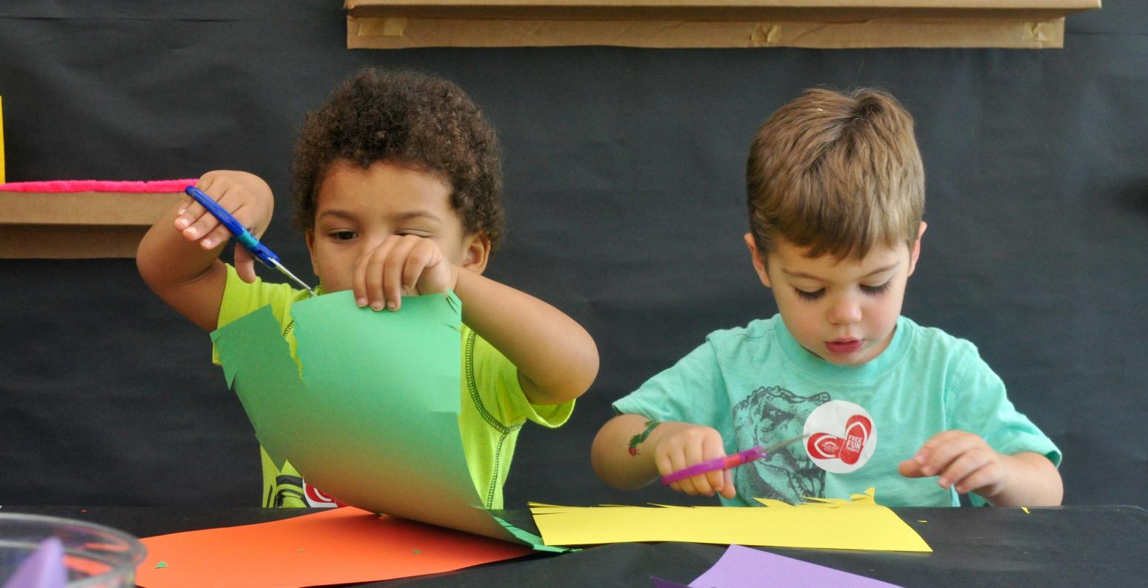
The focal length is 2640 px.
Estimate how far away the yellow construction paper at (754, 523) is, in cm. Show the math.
Edges: (532, 518), (904, 521)
Real size ≈ 26.9 cm
Size in pixels = √((904 - 532)² + (521 - 518)²) = 372 px
Depth = focal length · real size / size in pixels = 2640 · 26.9 / 372 = 190.9 cm
